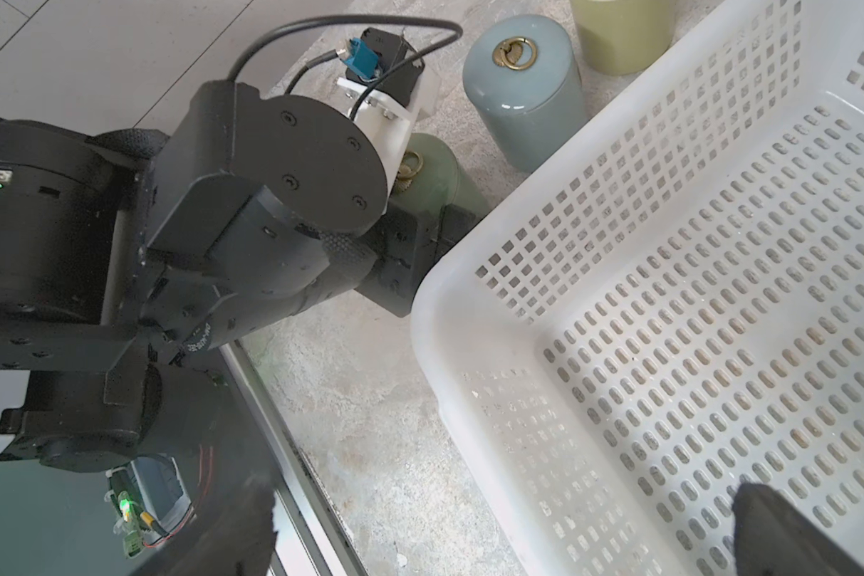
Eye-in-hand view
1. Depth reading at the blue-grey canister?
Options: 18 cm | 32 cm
32 cm
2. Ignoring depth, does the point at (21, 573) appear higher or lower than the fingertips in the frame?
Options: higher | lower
lower
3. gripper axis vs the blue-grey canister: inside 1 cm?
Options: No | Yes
No
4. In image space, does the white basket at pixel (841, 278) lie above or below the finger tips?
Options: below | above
above
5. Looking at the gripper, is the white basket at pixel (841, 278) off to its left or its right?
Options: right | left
right
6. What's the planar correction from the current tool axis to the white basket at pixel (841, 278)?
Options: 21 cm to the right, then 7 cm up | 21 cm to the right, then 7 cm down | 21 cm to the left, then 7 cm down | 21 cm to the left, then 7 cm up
21 cm to the right, then 7 cm down
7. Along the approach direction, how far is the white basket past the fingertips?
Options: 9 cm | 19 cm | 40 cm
19 cm
